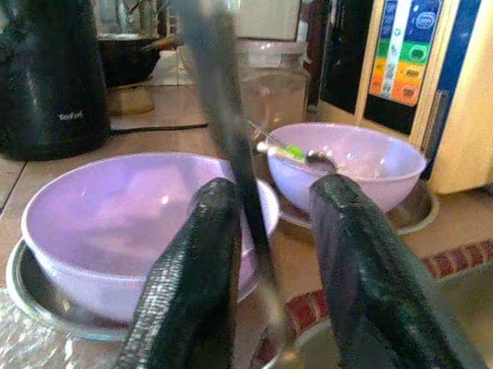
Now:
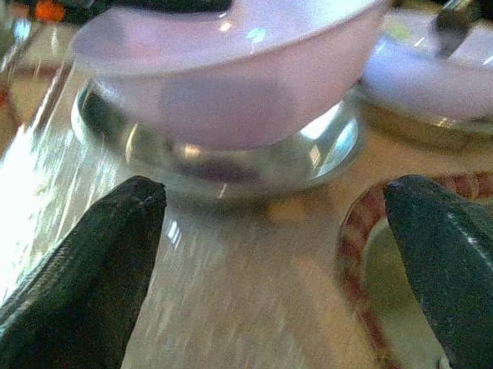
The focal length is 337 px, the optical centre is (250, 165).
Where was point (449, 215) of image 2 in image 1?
on the gripper
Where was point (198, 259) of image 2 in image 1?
out of view
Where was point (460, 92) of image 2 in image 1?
hidden
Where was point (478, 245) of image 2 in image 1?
on the gripper
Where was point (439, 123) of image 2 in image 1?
hidden
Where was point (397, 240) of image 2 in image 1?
on the gripper
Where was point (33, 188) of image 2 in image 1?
out of view
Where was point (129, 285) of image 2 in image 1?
on the gripper
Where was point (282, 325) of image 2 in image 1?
out of view
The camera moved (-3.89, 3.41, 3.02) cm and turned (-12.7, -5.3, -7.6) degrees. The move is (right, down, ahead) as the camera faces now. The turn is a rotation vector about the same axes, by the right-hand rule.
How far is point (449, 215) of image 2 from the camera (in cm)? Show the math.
In image 1: it moves with the camera, so can't triangulate
Depth ≈ 7.0 cm
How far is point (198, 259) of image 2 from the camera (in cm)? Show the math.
In image 1: out of view, so can't triangulate
Depth ≈ 14.2 cm
